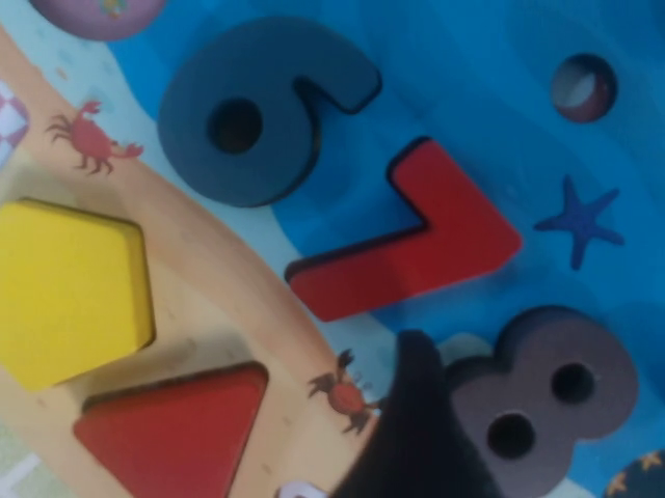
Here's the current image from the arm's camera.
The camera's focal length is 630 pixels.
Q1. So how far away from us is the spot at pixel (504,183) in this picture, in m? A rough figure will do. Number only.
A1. 0.11

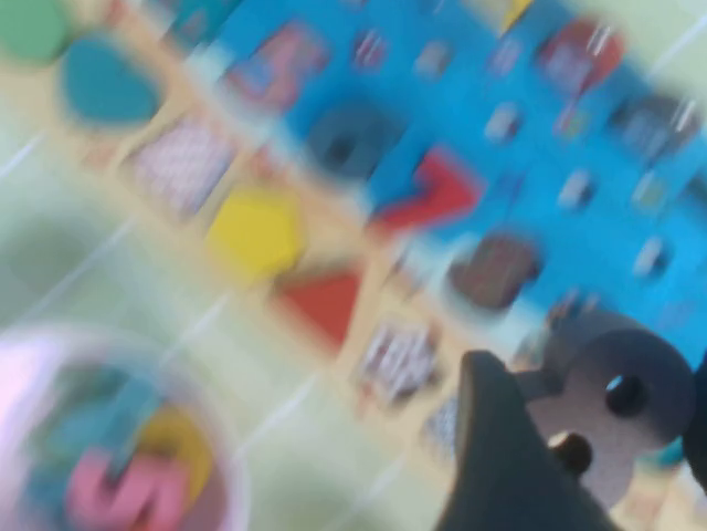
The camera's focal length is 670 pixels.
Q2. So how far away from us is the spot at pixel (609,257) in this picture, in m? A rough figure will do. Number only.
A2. 0.26

